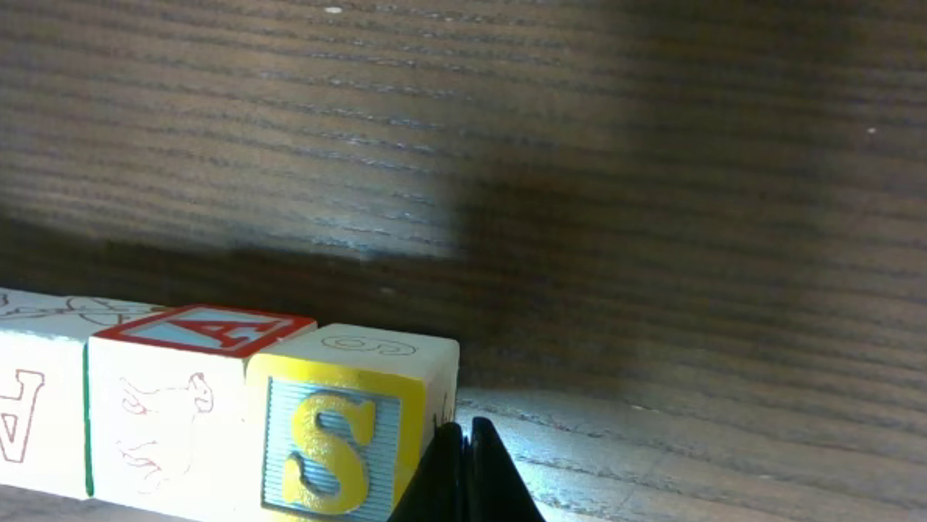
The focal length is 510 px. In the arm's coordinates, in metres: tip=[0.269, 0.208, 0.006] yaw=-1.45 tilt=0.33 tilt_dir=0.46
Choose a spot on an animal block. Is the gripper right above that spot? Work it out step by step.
Animal block: pixel (28, 329)
Going straight down, the gripper lands at: (463, 426)
Error right in the picture ≈ -0.078 m
Error up in the picture ≈ 0.025 m
Picture right, in the arm's axes = (cos(yaw), sin(yaw)) = (cos(-1.45), sin(-1.45)) = (0.121, -0.993)
Picture up, in the arm's axes = (-sin(yaw), cos(yaw)) = (0.993, 0.121)
Move = error right · picture right + error up · picture up = -0.078 · (0.121, -0.993) + 0.025 · (0.993, 0.121) = (0.015, 0.080) m
New position = tip + move = (0.269, 0.208) + (0.015, 0.080) = (0.284, 0.288) m
Length of the move = √(0.015² + 0.080²) = 0.081 m
Lined up (within 0.02 m)? 0.081 ≥ 0.02, so no
